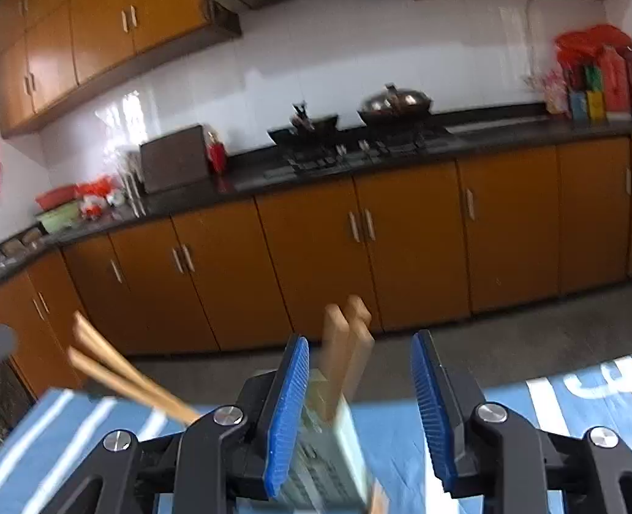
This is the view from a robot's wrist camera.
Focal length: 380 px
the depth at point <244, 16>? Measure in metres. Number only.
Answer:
1.65
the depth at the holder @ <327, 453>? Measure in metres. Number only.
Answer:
0.27
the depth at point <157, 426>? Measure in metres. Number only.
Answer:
0.48
